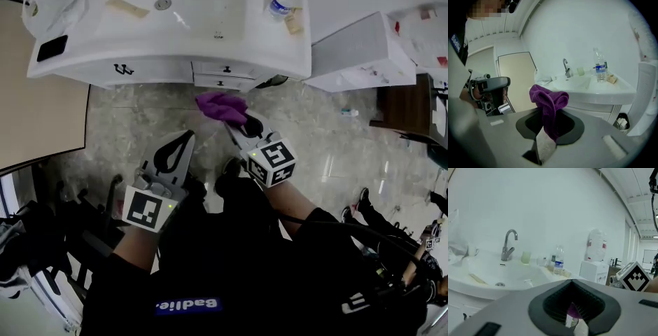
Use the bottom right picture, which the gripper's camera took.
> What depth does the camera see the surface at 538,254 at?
approximately 836 mm
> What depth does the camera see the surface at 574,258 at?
approximately 1025 mm
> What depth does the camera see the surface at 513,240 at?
approximately 719 mm
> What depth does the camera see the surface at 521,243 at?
approximately 754 mm
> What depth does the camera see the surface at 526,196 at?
approximately 689 mm
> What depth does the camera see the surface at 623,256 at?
approximately 2181 mm
